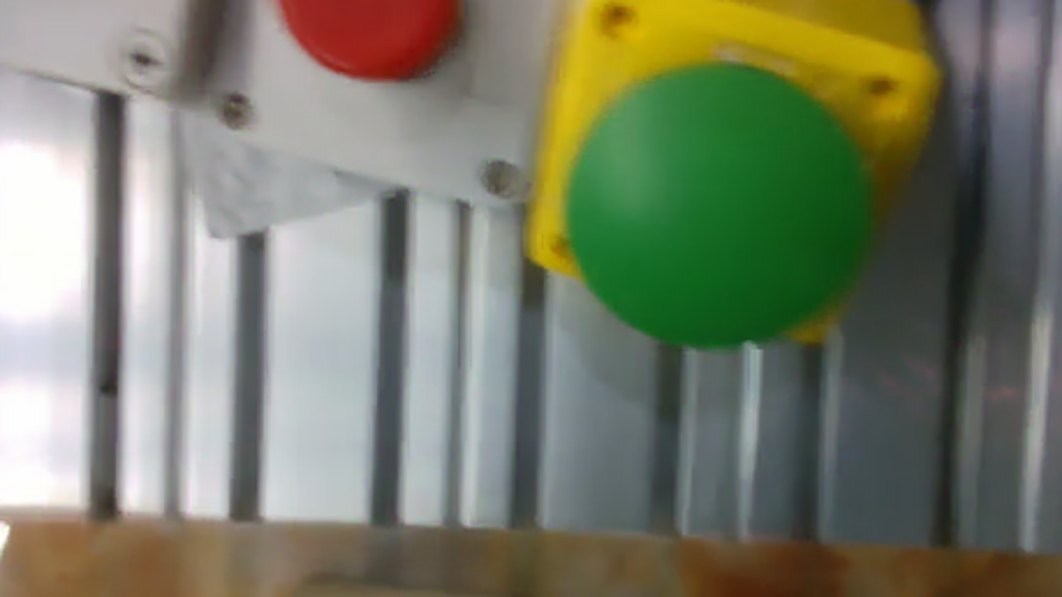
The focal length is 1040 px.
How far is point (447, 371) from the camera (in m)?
0.300
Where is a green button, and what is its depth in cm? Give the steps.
Pixel: (718, 183)
Edges: (580, 261), (857, 150)
Size in the image = √((857 − 580)² + (261 − 150)²) = 298 px
Physical size ≈ 5.7 cm
Depth = focal length × physical size ÷ size in the image = 1040 × 5.7 ÷ 298 = 19.9 cm
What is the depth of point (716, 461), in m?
0.301
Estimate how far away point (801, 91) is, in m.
0.194
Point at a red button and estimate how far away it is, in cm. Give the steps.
Pixel: (369, 8)
Edges: (285, 20), (456, 20)
Size in the image = 456 − 285 = 171 px
Physical size ≈ 3.2 cm
Depth = focal length × physical size ÷ size in the image = 1040 × 3.2 ÷ 171 = 19.5 cm
